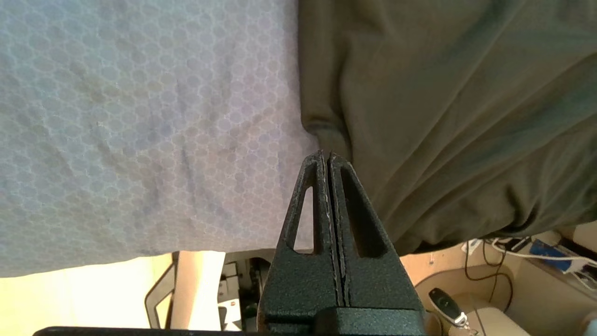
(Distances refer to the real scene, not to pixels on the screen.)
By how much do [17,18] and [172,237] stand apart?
13.9 centimetres

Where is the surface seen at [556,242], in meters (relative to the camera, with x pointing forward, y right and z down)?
(1.363, 1.174, 0.322)

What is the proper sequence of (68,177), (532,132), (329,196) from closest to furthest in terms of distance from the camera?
1. (329,196)
2. (68,177)
3. (532,132)

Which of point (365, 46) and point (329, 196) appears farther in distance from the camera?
point (365, 46)

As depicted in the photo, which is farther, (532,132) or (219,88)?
(532,132)

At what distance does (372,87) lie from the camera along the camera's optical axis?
0.189 m

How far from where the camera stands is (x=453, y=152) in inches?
9.30

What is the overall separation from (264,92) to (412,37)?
0.098 m

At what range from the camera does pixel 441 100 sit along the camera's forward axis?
0.201 meters

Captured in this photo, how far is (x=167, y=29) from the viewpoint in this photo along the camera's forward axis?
0.498ft

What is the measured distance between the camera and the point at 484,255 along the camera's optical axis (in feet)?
4.442

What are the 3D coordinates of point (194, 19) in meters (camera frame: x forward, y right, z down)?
(0.155, -0.054, -0.079)

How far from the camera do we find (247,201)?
0.207 m

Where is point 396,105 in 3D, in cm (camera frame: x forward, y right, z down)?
(19.8, 6.4, -4.4)

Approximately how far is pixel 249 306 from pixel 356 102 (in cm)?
69.8

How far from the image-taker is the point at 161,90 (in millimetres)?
160

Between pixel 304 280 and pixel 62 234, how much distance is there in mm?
178

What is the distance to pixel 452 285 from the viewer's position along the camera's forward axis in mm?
1315

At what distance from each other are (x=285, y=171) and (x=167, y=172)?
7.4 centimetres

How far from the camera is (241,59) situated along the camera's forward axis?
17.0 centimetres

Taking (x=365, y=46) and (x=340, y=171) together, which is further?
(x=365, y=46)

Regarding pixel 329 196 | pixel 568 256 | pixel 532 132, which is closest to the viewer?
pixel 329 196

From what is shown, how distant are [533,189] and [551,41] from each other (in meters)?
0.141
